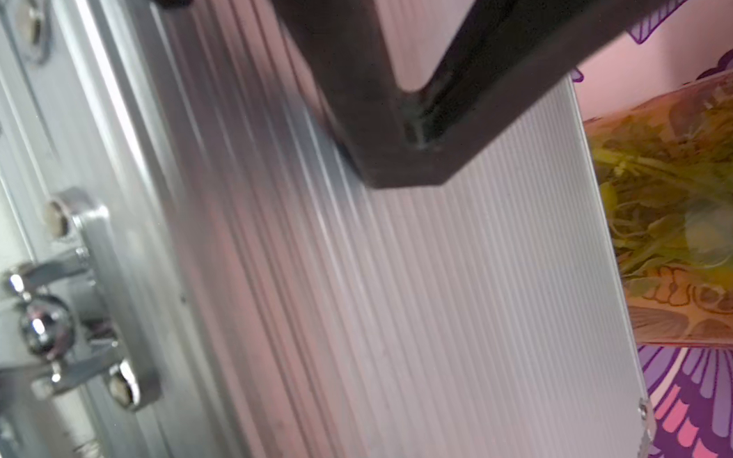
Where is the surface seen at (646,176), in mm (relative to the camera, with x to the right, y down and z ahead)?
(166, -29, 326)

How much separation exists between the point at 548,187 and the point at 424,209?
0.302 feet

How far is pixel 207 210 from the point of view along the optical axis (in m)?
0.066

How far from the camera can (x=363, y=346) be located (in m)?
0.090

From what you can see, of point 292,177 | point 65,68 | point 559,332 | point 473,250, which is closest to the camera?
point 65,68

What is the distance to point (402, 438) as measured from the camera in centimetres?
9.5

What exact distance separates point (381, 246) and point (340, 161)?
19 millimetres

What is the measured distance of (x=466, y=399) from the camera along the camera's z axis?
118mm

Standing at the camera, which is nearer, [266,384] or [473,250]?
[266,384]

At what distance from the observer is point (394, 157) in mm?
88

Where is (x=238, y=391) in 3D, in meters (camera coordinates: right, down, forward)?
(-0.019, 0.023, 0.066)

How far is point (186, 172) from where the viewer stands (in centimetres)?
6.4

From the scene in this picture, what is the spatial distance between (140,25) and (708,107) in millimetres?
324

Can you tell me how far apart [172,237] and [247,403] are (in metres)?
0.026

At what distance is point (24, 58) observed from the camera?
6.6 centimetres

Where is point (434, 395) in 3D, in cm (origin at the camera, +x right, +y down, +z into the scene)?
(1.4, 3.5, 10.7)

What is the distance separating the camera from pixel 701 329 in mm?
314

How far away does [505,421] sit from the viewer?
0.134 meters

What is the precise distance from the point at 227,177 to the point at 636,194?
1.046 ft

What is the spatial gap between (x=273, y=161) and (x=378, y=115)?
0.061 ft

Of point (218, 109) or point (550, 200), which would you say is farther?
point (550, 200)

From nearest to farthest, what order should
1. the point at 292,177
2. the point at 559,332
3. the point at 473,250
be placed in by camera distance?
1. the point at 292,177
2. the point at 473,250
3. the point at 559,332

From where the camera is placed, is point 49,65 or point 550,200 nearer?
point 49,65
